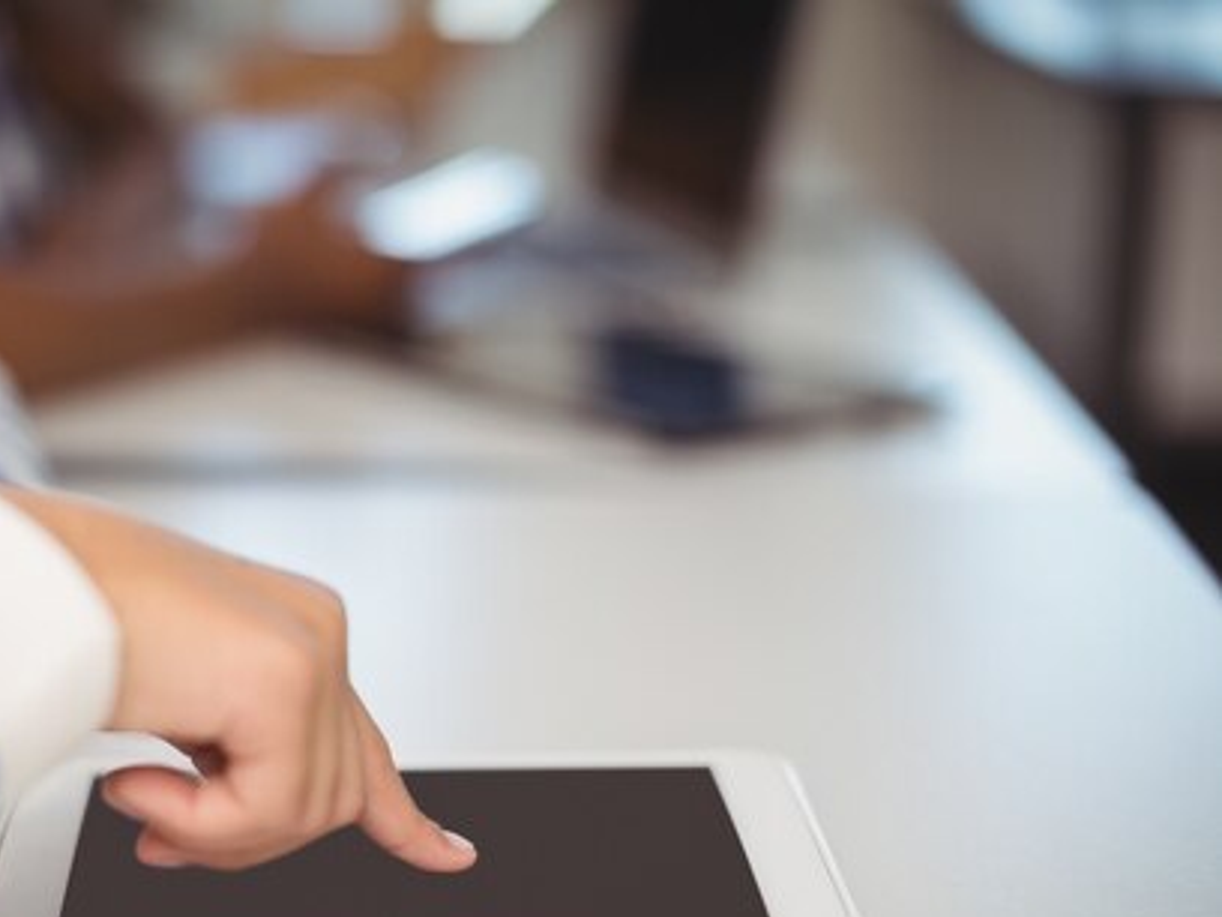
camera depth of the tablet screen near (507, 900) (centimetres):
66.5
